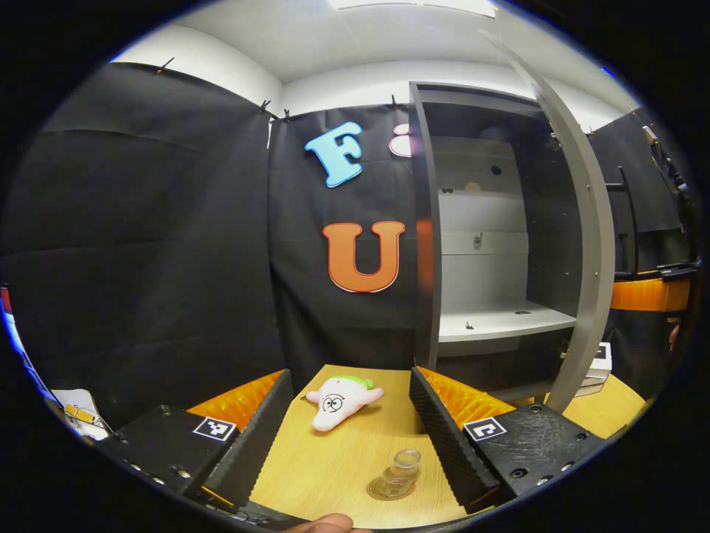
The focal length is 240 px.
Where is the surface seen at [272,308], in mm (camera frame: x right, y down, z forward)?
(-331, 190, 896)

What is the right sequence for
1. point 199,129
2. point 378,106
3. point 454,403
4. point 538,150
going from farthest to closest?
point 378,106 > point 199,129 > point 538,150 > point 454,403

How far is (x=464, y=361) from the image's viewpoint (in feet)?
1.882

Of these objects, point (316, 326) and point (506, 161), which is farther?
point (316, 326)

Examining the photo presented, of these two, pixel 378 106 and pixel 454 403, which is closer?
pixel 454 403

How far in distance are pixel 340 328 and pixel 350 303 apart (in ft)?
0.396

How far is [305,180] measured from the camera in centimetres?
91.3

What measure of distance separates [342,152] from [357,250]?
474 mm

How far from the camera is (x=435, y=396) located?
0.102 meters

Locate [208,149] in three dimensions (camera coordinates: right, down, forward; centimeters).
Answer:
(-51.4, -46.4, 61.5)

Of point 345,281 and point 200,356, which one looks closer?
point 200,356

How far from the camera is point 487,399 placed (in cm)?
8.7

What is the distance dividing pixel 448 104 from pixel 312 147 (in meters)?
0.692

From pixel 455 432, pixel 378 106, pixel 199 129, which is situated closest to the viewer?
pixel 455 432

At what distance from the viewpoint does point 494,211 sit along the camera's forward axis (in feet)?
1.951

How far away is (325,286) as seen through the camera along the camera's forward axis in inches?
34.78

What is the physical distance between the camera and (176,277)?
0.565 m

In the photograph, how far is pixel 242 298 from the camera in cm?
77.6

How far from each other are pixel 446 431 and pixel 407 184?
887 mm

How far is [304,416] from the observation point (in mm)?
517

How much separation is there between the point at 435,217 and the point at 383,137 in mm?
717

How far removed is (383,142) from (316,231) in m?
0.506

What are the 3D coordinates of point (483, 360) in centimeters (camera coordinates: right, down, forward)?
(36.8, 30.7, 55.8)
